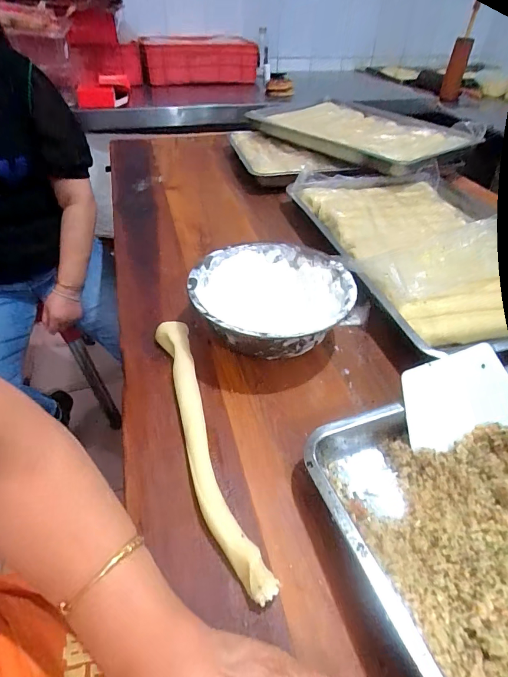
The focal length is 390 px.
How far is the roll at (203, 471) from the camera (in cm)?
43.5
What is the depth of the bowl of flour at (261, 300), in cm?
55.1
